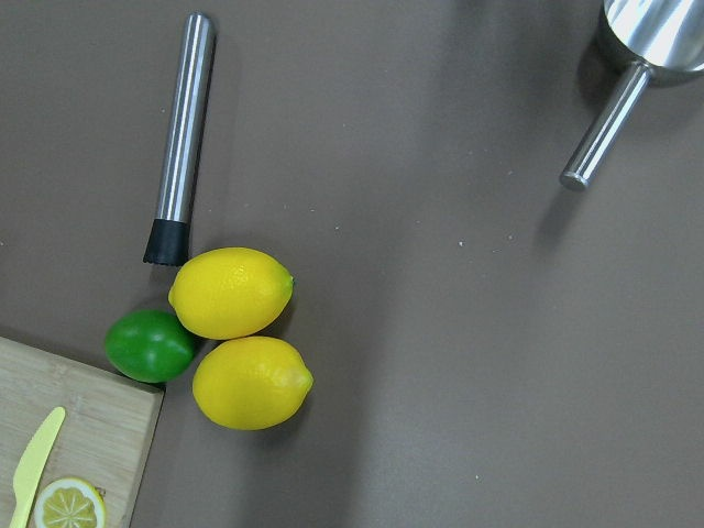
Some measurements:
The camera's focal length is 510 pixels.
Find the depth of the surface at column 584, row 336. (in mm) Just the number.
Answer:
375
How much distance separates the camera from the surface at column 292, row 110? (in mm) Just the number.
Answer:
413
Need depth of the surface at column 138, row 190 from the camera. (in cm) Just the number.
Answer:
42.6
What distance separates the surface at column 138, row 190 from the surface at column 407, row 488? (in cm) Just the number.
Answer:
32.3
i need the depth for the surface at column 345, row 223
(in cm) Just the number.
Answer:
40.2
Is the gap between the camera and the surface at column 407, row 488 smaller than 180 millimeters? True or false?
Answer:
False.
